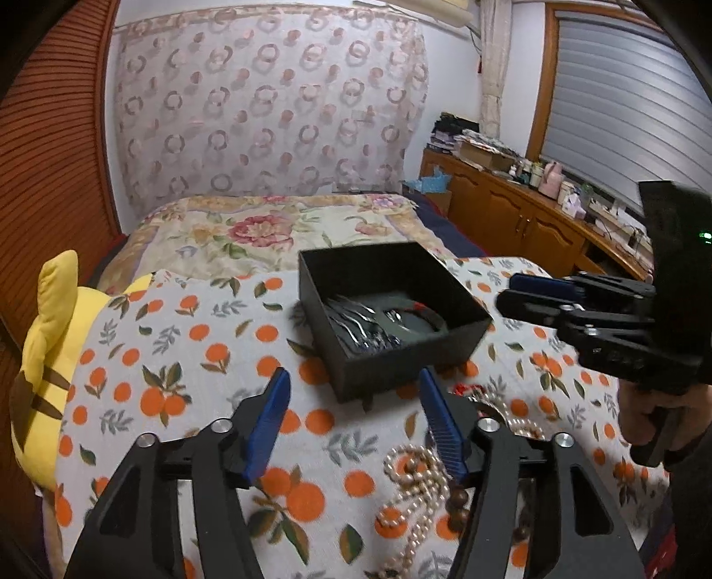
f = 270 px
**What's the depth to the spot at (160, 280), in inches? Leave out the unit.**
18

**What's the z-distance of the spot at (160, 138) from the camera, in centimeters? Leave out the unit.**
125

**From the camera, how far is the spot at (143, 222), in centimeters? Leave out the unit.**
88

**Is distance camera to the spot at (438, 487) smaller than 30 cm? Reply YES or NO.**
YES

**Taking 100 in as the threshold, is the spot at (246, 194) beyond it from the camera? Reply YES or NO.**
NO

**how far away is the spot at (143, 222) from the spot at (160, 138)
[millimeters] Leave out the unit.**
946

